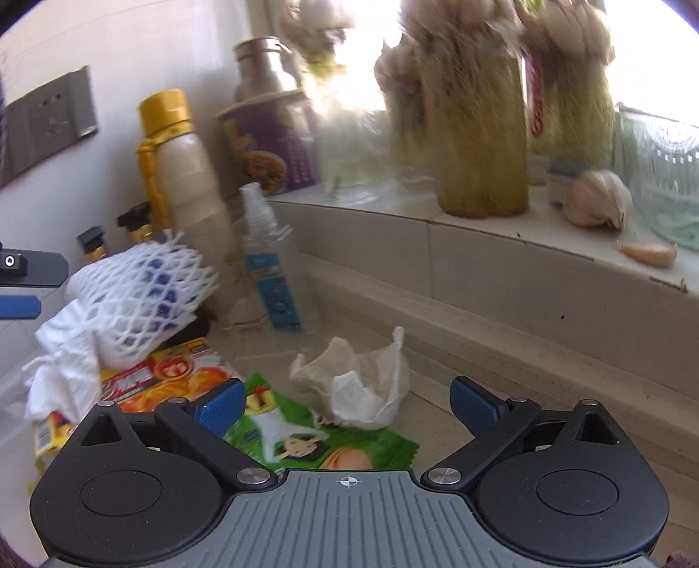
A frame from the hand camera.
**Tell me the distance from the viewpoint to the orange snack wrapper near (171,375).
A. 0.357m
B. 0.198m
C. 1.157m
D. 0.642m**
B. 0.198m

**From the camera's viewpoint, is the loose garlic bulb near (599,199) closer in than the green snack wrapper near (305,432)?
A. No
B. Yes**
B. Yes

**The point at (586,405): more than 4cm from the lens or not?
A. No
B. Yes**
B. Yes

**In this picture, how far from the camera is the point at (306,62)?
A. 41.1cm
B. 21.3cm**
B. 21.3cm

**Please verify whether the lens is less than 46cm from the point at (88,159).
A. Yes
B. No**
A. Yes

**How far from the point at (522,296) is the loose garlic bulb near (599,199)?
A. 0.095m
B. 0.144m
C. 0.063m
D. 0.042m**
C. 0.063m

